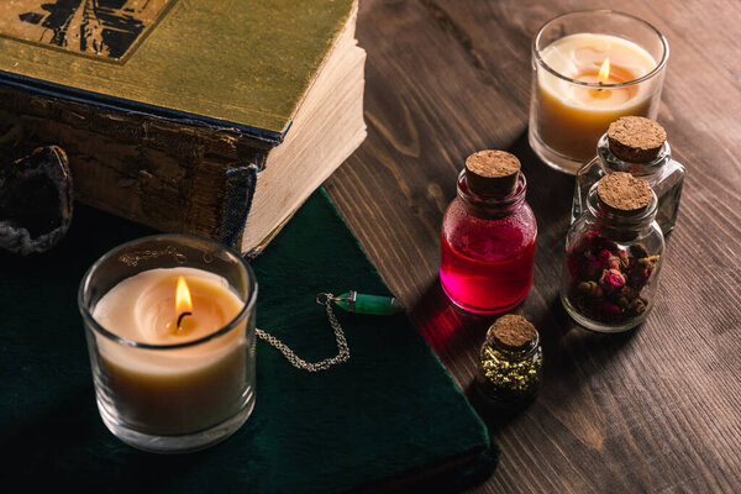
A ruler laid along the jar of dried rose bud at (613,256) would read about 75 mm.
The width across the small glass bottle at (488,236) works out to 44 mm.
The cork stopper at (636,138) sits 665 mm from the camera.
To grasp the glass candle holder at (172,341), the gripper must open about 71 mm.
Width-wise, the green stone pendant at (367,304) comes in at 8 mm.
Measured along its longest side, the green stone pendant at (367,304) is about 35 mm.
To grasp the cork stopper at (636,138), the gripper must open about 27 mm.
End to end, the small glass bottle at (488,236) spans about 76 mm.
